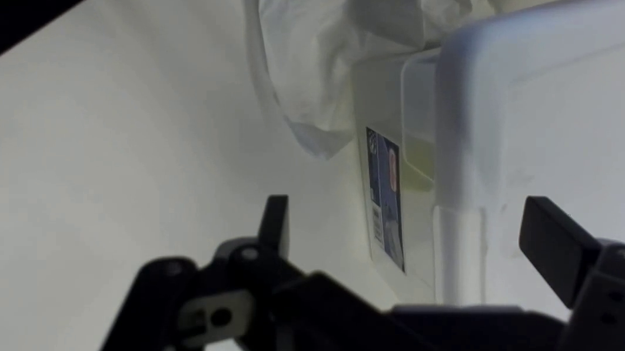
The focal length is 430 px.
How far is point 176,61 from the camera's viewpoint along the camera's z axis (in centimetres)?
22.4

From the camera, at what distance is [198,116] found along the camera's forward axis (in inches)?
9.34

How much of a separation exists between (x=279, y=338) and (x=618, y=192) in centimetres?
25.3

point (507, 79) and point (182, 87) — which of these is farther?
point (182, 87)

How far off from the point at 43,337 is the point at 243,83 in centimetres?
17.3

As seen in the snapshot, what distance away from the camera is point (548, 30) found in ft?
0.585

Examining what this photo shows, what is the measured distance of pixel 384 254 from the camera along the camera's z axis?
0.297 m

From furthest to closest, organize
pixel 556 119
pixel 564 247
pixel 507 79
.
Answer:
1. pixel 556 119
2. pixel 507 79
3. pixel 564 247

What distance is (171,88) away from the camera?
227 mm

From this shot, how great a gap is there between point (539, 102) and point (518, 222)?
0.203 ft

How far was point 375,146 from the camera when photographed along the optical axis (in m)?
0.267

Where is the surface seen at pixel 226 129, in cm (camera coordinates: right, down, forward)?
(-4.9, -2.7, 24.6)

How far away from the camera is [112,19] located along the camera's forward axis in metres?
0.206

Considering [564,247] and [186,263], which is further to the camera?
[564,247]

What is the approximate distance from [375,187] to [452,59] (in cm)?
13.0

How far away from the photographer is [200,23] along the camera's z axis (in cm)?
22.4

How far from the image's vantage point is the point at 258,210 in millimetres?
270

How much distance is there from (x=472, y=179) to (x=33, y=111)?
200 mm

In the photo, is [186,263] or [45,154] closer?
[186,263]

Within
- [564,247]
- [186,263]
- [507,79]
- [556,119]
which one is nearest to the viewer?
[186,263]

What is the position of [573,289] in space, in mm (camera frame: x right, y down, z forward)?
(78, 34, 128)

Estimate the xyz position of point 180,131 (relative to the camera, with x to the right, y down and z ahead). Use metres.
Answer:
(-0.072, -0.024, 0.236)

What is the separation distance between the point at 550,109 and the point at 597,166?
64 mm
